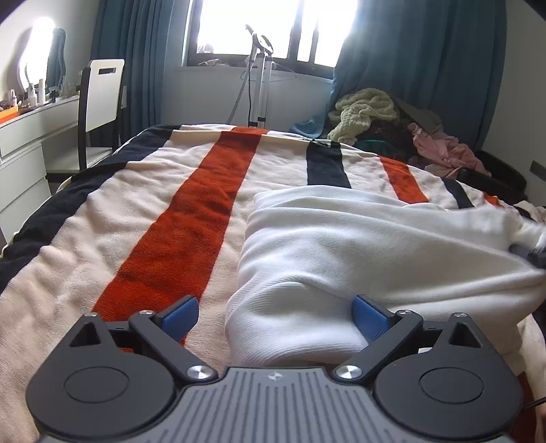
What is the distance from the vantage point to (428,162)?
47.95 inches

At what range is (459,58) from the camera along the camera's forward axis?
117.8cm

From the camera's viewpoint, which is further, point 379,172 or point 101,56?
point 101,56

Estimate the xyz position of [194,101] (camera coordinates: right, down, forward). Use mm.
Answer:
(-577, -973, 1551)

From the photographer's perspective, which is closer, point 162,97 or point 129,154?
point 129,154

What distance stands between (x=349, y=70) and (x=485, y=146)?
134.8 cm

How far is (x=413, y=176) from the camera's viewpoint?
645 mm

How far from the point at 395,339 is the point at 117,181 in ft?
1.283

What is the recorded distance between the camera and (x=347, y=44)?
1.240 metres

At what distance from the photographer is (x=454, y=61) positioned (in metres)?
1.208

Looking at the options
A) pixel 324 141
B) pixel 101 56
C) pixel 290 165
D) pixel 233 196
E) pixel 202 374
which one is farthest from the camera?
pixel 101 56

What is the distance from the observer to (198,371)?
6.2 cm

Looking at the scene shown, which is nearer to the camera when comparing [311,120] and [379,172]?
[379,172]

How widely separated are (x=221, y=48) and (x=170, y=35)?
397mm

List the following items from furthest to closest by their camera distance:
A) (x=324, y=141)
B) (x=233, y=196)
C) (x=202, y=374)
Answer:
(x=324, y=141) → (x=233, y=196) → (x=202, y=374)

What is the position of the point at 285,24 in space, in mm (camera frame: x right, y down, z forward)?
(63, -1547, 1358)

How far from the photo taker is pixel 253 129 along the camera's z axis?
0.672m

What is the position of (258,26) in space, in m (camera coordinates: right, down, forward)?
(-0.129, -1.534, 1.366)

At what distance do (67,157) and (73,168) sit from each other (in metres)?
0.257

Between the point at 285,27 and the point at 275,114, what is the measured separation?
0.721m

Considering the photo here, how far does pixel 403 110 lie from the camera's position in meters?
1.339

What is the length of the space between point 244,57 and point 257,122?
0.519 m

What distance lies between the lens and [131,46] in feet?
3.799
